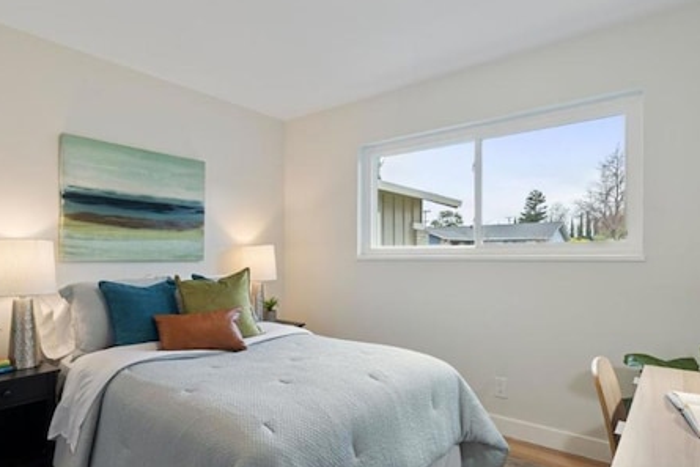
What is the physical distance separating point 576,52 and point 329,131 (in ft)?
5.99

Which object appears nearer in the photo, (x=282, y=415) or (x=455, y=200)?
(x=282, y=415)

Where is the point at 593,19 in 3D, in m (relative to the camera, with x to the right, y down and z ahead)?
(1.29, -1.13, 2.59)

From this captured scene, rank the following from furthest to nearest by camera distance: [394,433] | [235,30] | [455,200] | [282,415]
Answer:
[455,200] > [235,30] > [394,433] > [282,415]

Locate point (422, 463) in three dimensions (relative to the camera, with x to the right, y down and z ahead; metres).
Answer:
(0.29, 0.93, 1.75)

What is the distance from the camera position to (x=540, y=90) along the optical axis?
288cm

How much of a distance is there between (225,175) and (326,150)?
0.89m

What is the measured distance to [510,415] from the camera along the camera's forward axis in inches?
114

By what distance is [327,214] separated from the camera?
378cm

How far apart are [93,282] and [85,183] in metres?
0.63

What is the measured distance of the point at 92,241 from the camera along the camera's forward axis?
104 inches

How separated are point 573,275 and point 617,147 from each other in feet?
2.53

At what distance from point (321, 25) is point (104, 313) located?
6.57 ft

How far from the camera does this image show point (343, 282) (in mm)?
3654

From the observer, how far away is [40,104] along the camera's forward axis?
2.46 metres

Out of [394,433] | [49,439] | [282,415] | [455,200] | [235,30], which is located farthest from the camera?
[455,200]

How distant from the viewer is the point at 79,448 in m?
1.70

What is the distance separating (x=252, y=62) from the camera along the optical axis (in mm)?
2900

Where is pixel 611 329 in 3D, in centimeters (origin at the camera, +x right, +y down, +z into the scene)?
(145, 55, 259)

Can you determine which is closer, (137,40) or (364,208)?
(137,40)

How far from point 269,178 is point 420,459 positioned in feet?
9.20

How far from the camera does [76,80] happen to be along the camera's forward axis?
2.64 m
